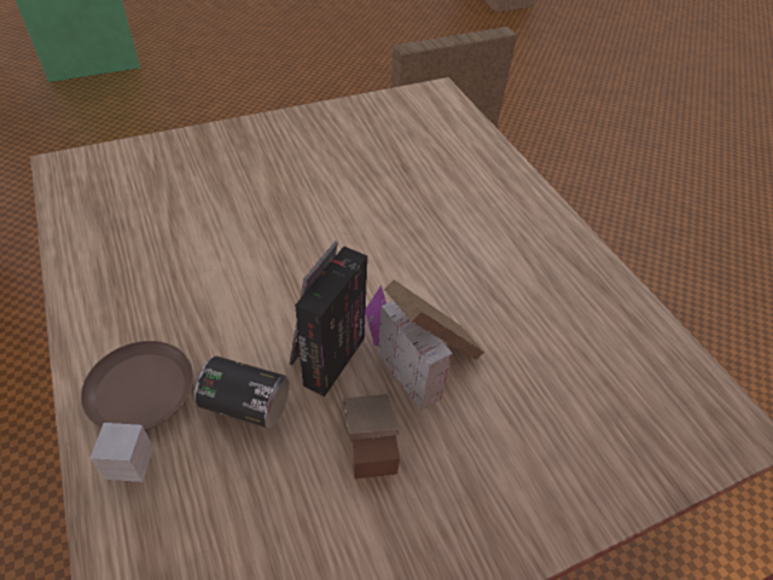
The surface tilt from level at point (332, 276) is 0°.
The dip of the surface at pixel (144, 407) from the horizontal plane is 0°.
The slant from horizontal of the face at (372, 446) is 0°.
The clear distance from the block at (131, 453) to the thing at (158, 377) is 9 millimeters.
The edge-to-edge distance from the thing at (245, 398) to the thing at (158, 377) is 20 millimeters.
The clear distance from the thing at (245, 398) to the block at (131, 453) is 71 millimeters.
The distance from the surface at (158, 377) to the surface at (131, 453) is 157 millimeters.
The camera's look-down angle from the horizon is 49°.
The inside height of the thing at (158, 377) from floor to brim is 15 millimeters.
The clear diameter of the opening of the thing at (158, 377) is 148 millimeters.
